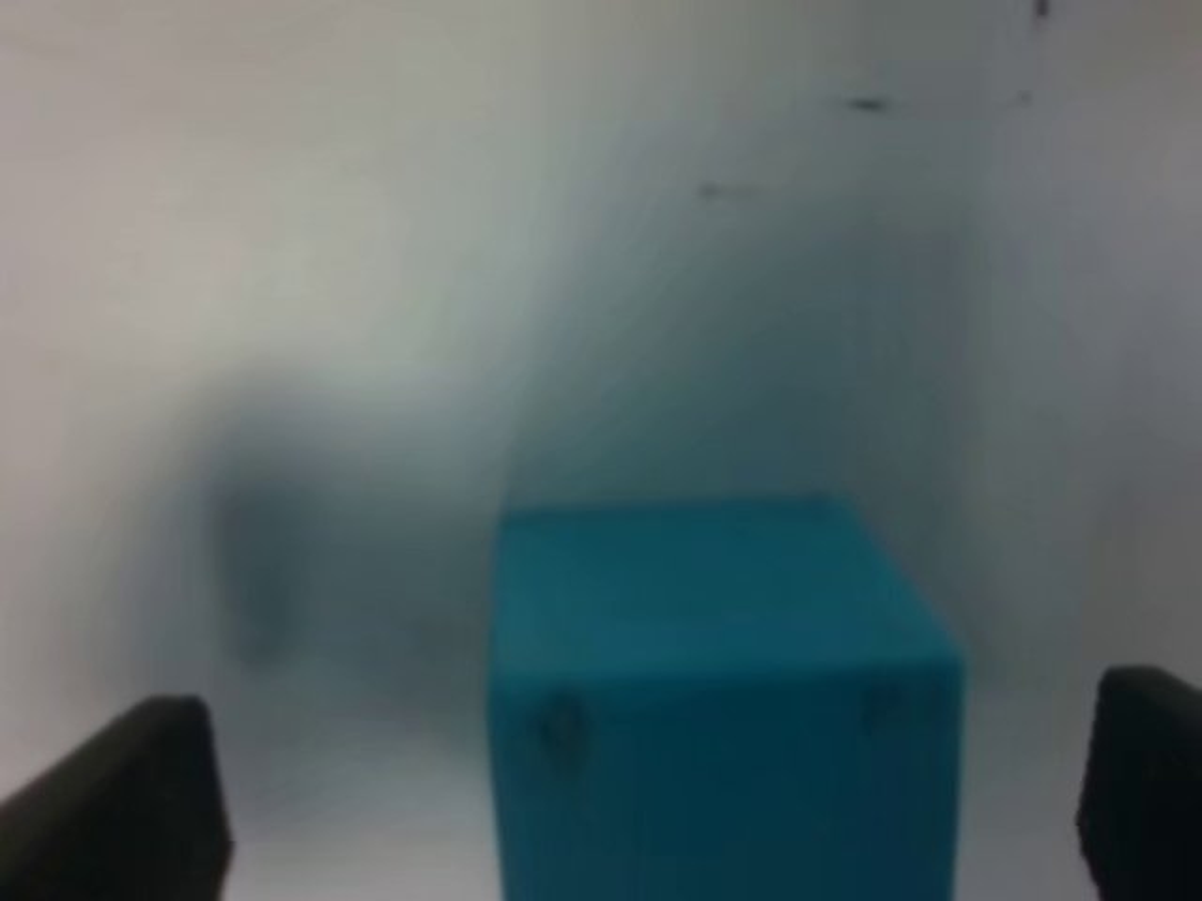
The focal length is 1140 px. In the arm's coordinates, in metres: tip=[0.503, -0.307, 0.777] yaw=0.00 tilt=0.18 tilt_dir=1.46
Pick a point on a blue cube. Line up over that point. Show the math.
Blue cube: at (724, 695)
Spot straight below the gripper: (628, 736)
Offset right in the picture: about 0.007 m
Offset up in the picture: about 0.014 m
Picture right, in the arm's axes = (cos(yaw), sin(yaw)) = (cos(0.00), sin(0.00)) = (1.000, 0.000)
Picture up, in the arm's axes = (-sin(yaw), cos(yaw)) = (0.000, 1.000)
Move = offset right * picture right + offset up * picture up = 0.007 * (1.000, 0.000) + 0.014 * (0.000, 1.000) = (0.007, 0.014) m
Target = tip + move = (0.503, -0.307) + (0.007, 0.014) = (0.510, -0.293) m
Distance to move = sqrt(0.007^2 + 0.014^2) = 0.016 m
Lined up before the move (within 0.02 m)? 0.016 < 0.02, so yes
